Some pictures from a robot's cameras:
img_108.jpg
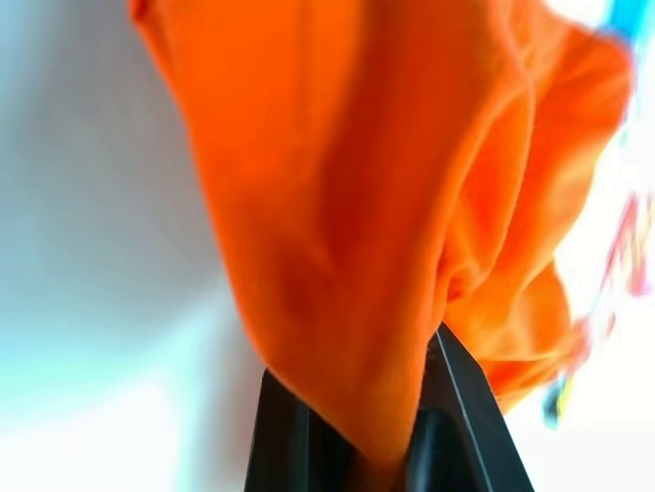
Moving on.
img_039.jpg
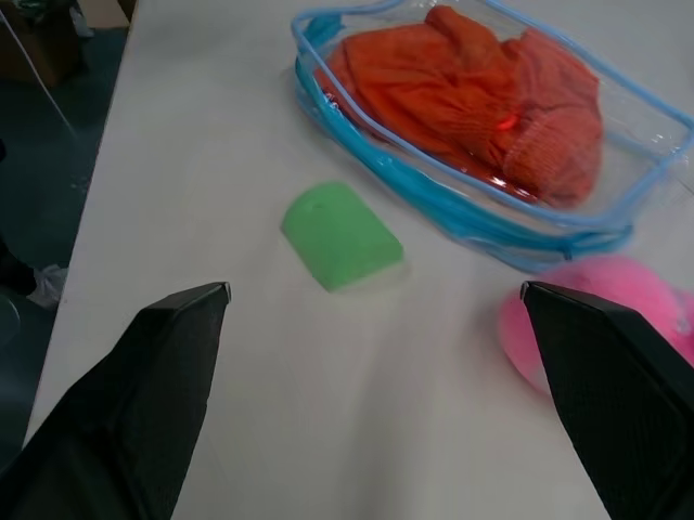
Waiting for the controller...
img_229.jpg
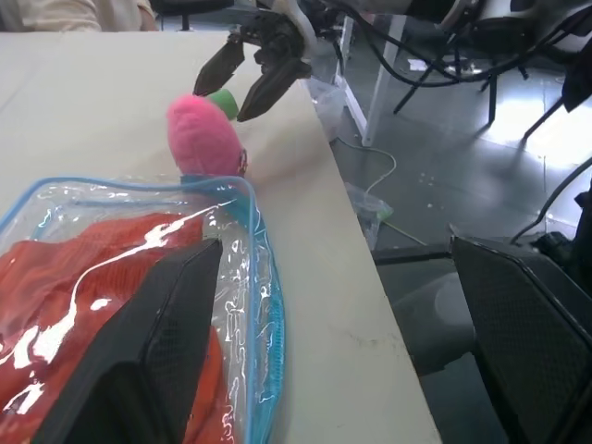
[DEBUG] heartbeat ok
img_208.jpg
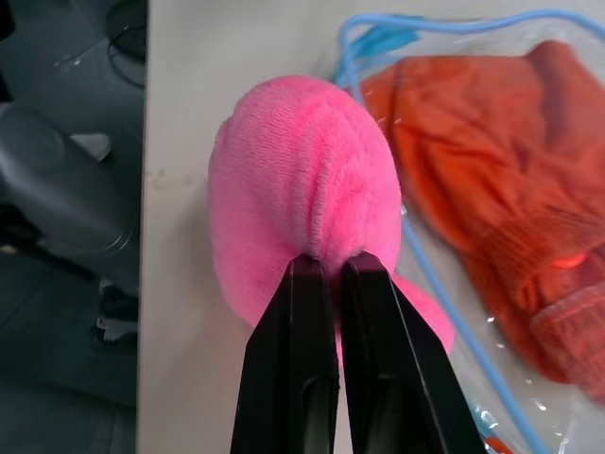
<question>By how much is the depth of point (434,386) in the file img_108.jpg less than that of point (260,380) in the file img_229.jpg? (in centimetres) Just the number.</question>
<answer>16.2</answer>
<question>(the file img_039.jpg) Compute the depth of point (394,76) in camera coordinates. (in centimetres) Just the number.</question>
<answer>28.2</answer>
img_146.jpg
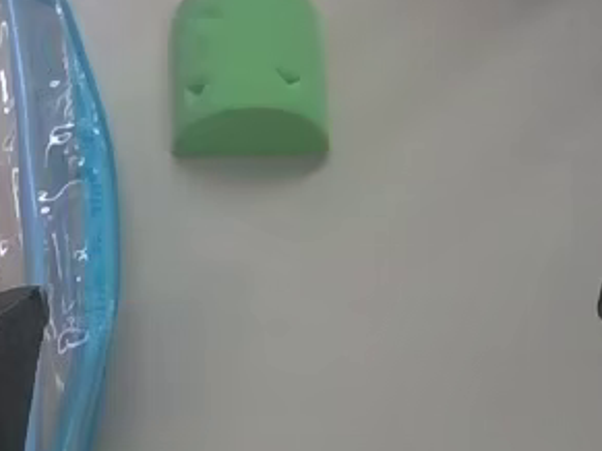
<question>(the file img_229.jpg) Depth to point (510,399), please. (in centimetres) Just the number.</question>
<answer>7.2</answer>
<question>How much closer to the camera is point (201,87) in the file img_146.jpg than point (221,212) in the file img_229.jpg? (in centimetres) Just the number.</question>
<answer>9.1</answer>
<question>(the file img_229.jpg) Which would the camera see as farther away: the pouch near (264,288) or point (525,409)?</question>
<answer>pouch near (264,288)</answer>
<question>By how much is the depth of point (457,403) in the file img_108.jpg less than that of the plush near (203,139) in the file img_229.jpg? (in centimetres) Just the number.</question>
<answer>24.7</answer>
